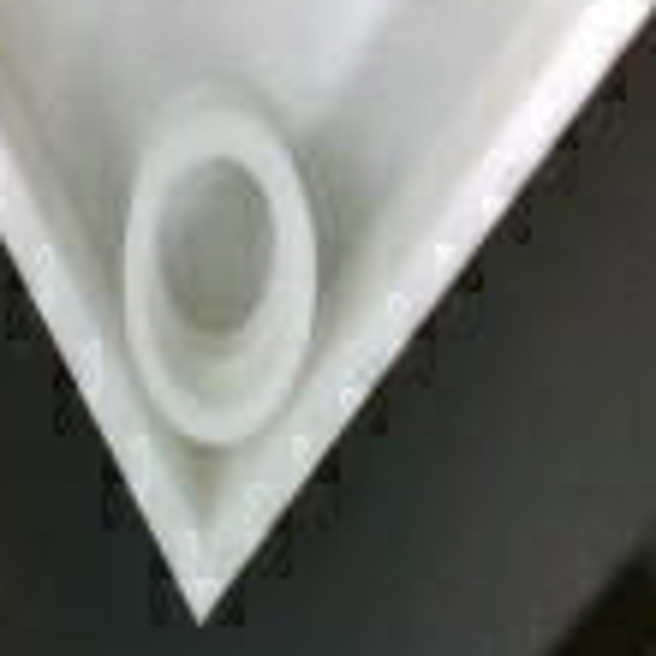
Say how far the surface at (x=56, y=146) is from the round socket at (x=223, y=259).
About 3.5 centimeters, straight-line.
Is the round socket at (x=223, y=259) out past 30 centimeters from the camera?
Nope
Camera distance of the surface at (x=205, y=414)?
The surface at (x=205, y=414) sits about 16.0 centimeters away.
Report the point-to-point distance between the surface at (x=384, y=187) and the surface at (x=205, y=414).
Estimated: 4.9 centimeters.
